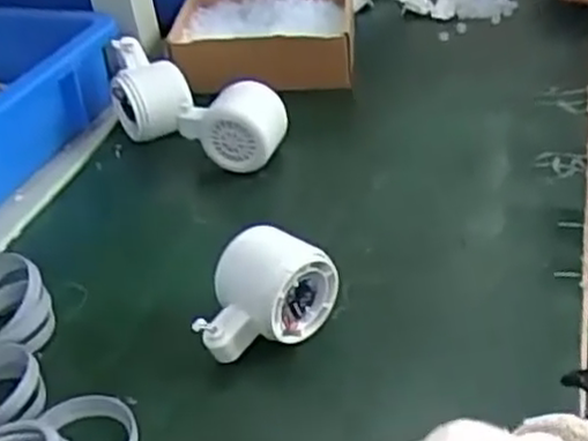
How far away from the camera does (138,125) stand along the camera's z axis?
0.691m

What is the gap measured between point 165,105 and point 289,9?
215mm

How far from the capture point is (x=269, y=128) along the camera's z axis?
24.38 inches

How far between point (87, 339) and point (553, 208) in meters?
0.330

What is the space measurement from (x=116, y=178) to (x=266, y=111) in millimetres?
141

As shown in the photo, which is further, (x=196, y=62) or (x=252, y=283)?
(x=196, y=62)

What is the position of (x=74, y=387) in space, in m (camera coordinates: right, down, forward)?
(-0.131, 0.101, 0.475)

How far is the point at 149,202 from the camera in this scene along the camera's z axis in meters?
0.618

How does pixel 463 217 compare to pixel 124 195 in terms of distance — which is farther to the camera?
pixel 124 195

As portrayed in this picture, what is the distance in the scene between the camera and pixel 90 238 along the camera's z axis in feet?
1.925

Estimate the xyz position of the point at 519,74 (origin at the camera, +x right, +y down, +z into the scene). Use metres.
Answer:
(0.212, -0.138, 0.731)

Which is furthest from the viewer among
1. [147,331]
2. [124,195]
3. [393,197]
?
[124,195]

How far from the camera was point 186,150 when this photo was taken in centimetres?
66.9

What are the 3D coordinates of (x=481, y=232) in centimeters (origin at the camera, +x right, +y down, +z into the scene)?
(13.0, 0.8, 53.5)

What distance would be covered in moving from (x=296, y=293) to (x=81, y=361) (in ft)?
0.475

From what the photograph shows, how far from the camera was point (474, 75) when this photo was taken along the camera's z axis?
0.758 m

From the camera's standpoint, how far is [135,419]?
435 mm

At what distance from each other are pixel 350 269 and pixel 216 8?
42.1 centimetres

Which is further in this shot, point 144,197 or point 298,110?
point 298,110

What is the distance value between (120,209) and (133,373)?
185 mm

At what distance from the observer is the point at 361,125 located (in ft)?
2.335

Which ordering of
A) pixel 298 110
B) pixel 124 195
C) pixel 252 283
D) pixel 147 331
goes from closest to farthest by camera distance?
pixel 252 283, pixel 147 331, pixel 124 195, pixel 298 110

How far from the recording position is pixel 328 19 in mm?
800
